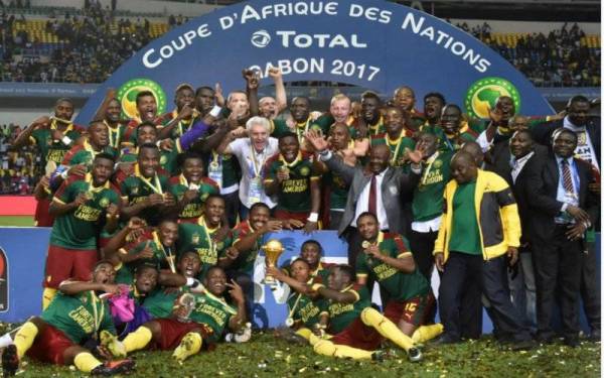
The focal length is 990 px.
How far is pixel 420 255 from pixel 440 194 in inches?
23.8

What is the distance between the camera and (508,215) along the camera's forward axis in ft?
27.8

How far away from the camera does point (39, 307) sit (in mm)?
9781

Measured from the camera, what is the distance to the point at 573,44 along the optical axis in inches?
1357

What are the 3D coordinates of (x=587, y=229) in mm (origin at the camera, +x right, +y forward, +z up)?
(2522, 8781, -356)

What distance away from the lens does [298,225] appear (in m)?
9.49

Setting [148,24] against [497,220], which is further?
[148,24]

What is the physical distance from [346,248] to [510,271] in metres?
1.52

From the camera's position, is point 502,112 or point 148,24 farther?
point 148,24

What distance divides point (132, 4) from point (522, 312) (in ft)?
95.9

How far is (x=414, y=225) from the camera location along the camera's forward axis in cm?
912

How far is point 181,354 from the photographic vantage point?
7.96 meters

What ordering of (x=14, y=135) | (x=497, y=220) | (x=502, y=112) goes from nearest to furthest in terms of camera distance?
(x=497, y=220) → (x=502, y=112) → (x=14, y=135)

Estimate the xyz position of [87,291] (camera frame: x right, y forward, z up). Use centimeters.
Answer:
(-172, 795, -82)

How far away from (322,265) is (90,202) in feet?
7.16

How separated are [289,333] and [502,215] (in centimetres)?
214

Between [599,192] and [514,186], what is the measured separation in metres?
0.74

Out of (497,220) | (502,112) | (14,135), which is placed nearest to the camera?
(497,220)

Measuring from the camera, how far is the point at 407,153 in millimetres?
8703

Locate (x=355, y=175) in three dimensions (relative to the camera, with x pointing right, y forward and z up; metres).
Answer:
(0.50, 9.21, 0.12)

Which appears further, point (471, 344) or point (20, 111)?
point (20, 111)

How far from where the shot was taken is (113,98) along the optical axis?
10836 mm

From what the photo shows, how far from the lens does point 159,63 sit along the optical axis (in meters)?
12.5
